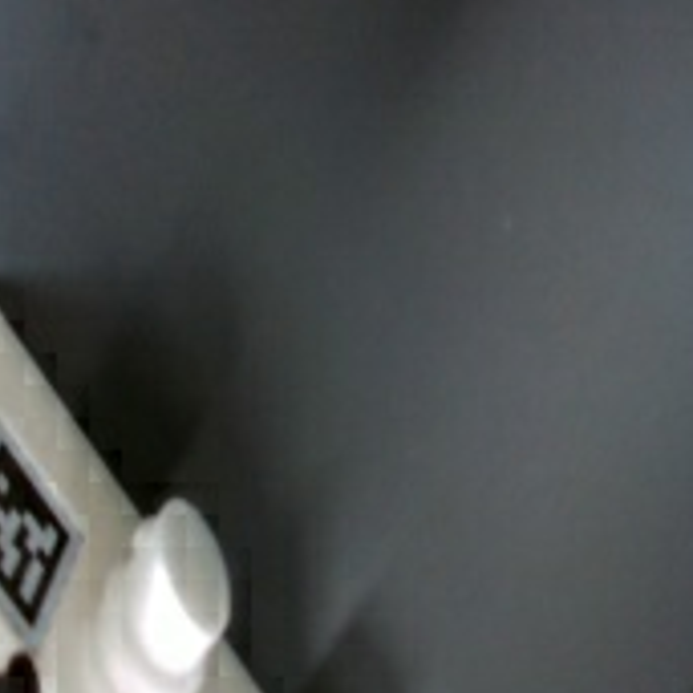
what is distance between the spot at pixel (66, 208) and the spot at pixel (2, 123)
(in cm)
~1.8 centimetres
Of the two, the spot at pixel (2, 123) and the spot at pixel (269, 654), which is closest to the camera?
The spot at pixel (2, 123)
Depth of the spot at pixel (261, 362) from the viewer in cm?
~16.1 centimetres
